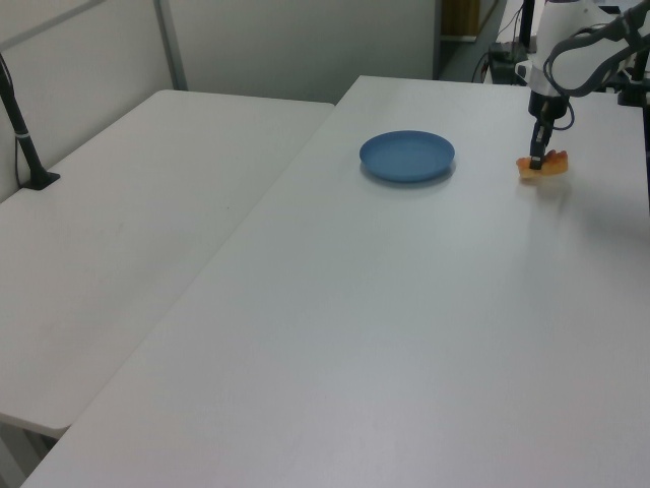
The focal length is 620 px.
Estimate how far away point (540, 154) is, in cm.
127.9
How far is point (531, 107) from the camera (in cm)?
125.2
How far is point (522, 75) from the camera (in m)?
1.259
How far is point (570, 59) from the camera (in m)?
1.043
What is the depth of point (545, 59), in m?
1.170
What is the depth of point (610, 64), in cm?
101.2
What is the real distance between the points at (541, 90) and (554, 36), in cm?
11.0
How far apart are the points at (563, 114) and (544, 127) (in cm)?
4.2
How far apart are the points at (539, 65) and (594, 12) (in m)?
0.130
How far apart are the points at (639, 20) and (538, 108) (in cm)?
29.6
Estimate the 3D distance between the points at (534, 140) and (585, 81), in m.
0.216
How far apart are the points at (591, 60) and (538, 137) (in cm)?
24.5
